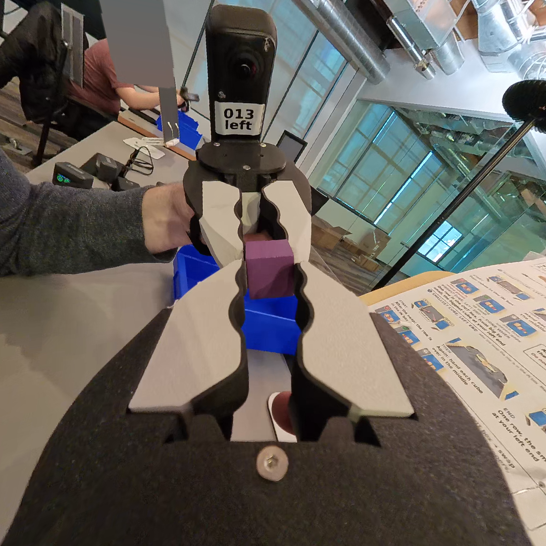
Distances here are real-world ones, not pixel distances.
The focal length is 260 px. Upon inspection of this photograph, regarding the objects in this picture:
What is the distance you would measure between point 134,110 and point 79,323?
79.13 inches

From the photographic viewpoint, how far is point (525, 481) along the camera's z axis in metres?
0.227

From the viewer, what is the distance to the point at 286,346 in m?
0.521

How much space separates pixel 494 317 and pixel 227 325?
0.421m

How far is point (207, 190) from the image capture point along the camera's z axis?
190 millimetres

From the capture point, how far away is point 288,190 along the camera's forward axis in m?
0.200

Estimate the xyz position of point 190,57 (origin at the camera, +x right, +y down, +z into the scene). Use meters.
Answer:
(-1.278, -3.317, 4.164)

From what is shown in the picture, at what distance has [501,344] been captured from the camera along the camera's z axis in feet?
1.070

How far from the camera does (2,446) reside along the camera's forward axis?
0.219 metres

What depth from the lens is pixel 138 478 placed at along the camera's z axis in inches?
1.76

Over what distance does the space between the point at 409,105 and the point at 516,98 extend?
2793mm

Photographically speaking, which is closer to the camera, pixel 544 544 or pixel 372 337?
pixel 372 337

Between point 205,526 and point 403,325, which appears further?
point 403,325

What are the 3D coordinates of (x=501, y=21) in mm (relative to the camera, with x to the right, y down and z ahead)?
(1972, -2164, 2367)

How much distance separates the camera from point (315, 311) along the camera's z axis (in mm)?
92

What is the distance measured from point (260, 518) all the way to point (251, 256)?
103 mm

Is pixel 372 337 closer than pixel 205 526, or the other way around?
pixel 205 526

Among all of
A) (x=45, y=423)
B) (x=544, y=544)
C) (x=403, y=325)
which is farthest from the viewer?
(x=403, y=325)

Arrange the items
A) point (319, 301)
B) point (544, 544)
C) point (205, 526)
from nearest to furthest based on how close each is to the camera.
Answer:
point (205, 526)
point (319, 301)
point (544, 544)

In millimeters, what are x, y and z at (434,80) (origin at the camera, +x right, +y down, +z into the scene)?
(2079, -2470, 3485)

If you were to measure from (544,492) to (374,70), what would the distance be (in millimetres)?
5413

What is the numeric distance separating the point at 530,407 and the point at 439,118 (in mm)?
5170

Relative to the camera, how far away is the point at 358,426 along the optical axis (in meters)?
0.061
